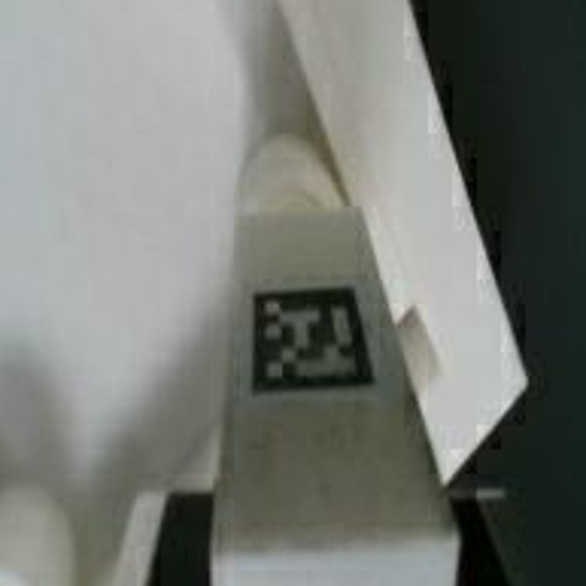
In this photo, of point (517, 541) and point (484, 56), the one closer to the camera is point (484, 56).
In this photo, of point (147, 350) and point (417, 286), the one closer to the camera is point (417, 286).
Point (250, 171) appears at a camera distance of 0.150 metres.
